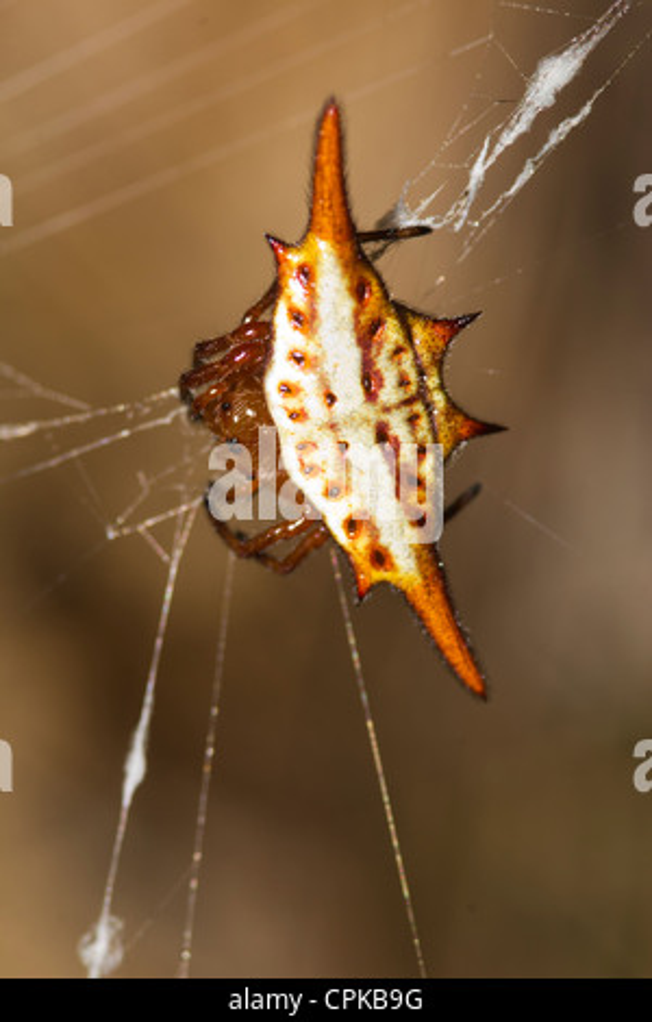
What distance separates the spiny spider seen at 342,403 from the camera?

3 cm

